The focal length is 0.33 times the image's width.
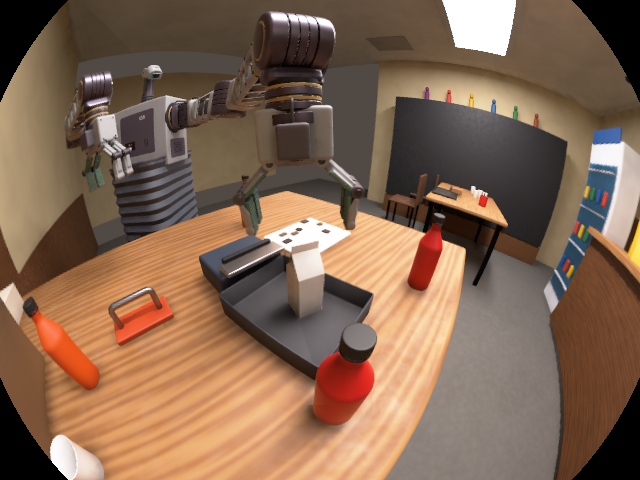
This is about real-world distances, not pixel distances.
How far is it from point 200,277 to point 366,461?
485 millimetres

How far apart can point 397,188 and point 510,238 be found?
2065 millimetres

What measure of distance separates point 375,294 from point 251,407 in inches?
12.90

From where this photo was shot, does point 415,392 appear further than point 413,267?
No

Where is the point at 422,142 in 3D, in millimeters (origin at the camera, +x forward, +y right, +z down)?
(2724, 1577, -1500)

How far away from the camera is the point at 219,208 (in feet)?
10.762

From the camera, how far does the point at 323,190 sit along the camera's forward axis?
14.808 ft

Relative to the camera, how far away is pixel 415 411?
0.204 metres

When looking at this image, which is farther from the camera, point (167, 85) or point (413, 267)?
point (167, 85)

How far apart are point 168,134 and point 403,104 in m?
3.286

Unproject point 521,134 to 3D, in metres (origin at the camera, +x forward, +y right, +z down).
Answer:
(1.669, 2.791, -1.461)

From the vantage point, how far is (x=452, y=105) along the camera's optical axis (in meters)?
2.188

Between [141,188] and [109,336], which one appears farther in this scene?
[141,188]

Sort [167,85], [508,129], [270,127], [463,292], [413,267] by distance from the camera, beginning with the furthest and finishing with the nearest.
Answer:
[167,85] → [508,129] → [463,292] → [413,267] → [270,127]

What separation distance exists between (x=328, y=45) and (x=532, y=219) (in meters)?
3.586

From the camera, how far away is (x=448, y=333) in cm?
32.9

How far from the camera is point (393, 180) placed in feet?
10.733

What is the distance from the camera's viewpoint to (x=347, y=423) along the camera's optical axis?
0.648 ft

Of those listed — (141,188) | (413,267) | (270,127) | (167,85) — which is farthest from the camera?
(167,85)

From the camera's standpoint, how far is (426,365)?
272mm

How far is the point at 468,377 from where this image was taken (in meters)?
0.902

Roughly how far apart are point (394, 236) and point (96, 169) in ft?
2.971

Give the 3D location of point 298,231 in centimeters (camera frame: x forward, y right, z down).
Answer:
(65.7, -6.8, -2.7)
